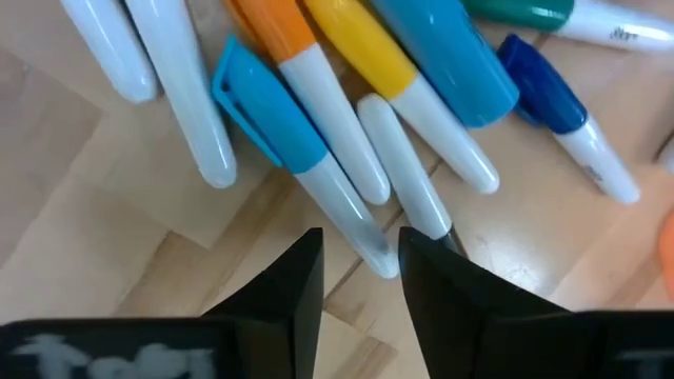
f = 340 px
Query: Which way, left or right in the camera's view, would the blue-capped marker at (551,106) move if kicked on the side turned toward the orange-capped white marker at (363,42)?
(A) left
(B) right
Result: B
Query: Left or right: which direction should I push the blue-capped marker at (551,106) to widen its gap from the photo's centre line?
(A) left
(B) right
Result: B
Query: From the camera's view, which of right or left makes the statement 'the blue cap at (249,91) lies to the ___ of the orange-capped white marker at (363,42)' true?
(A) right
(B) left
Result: B
